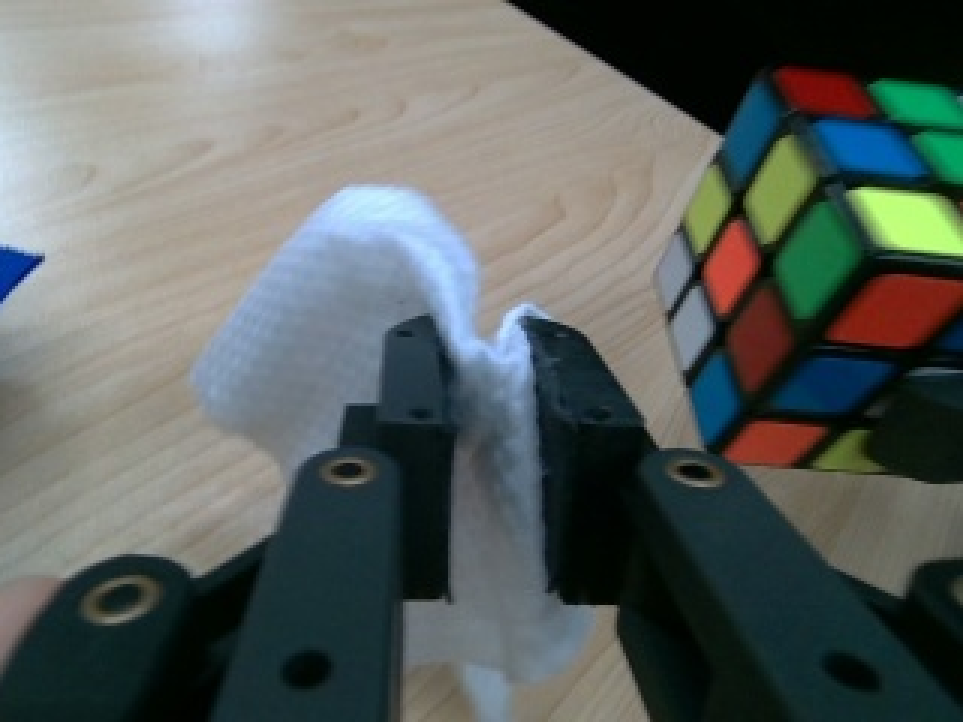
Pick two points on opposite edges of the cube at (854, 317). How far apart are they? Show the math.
Actual size ~ 7.5 cm
Edges: (854, 79), (854, 470)
Apparent size = 470 - 79 = 391 px
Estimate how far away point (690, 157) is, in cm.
40.3
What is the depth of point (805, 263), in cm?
10.7
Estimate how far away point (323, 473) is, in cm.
7.1
